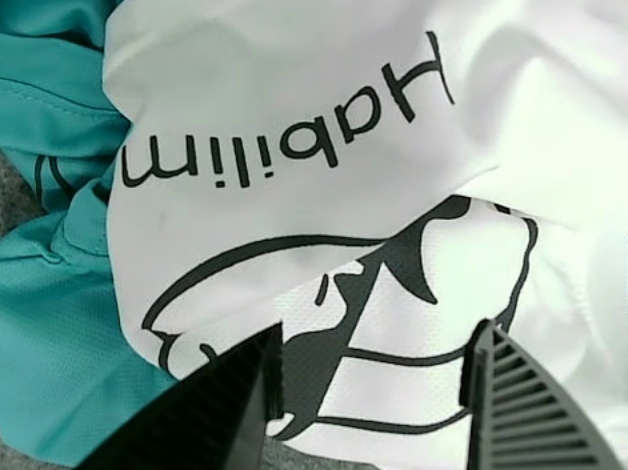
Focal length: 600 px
- Determine whether the teal shirt near (38,358) is positioned farther from the camera than the spot at (420,317). True or false?
- true
- What is the true 3D distance from the teal shirt near (38,358) to the spot at (479,205) (meters)?
- 0.131 m
- Checking: how far is the spot at (420,317) from the spot at (3,168) (meters)?
- 0.144 m
- which is deeper the spot at (200,61) or the spot at (3,168)
- the spot at (3,168)
- Give the depth of the spot at (14,131) relative to the camera. In meters, please.
- 0.176 m
- What is the direct line distance between the spot at (439,442) and the spot at (14,131) (meters)?
- 0.147 m
- Along the viewing direction, how far away is the spot at (439,442) (meters)?
- 0.156 m
